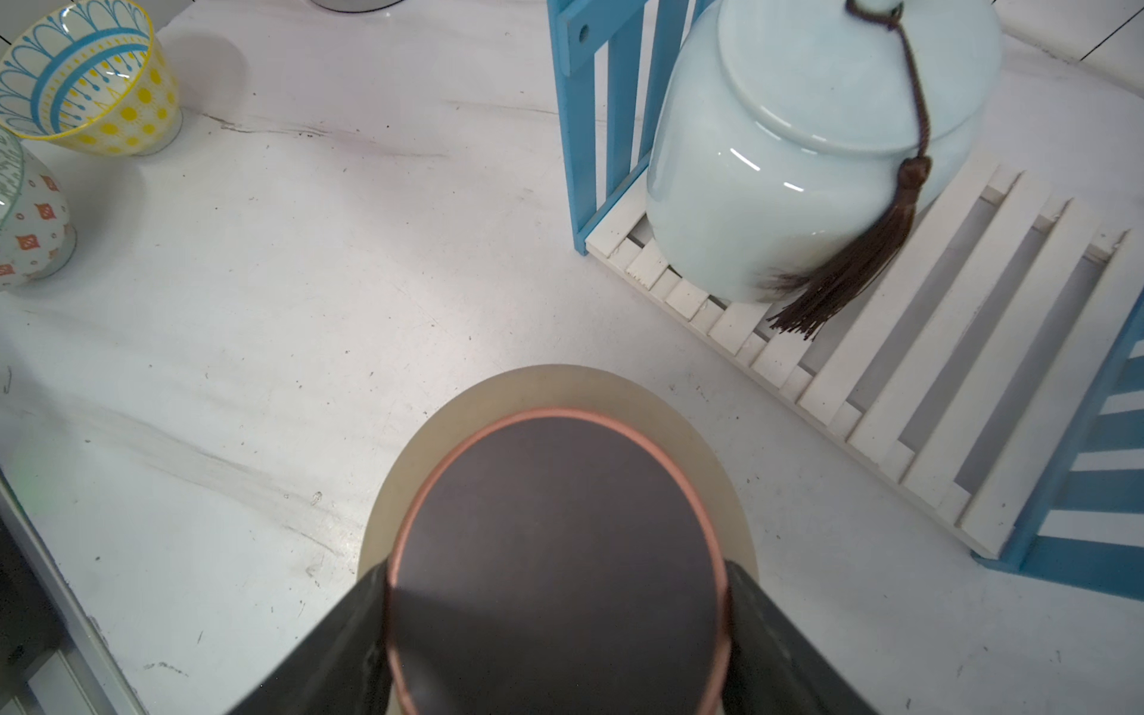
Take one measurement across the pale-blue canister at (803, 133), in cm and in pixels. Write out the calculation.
Physical size ≈ 11.4 cm
Opposite edges: (668, 80), (943, 189)
Apparent size = √((943 - 668)² + (189 - 80)²) = 296 px
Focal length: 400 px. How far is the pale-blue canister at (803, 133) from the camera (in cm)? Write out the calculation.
Depth = focal length × physical size / apparent size = 400 × 11.4 / 296 = 15.4 cm
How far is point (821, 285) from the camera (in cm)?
18.7
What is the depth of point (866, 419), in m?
0.232
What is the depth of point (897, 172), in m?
0.143
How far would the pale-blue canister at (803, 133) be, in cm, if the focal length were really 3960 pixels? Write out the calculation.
Depth = focal length × physical size / apparent size = 3960 × 11.4 / 296 = 152.5 cm
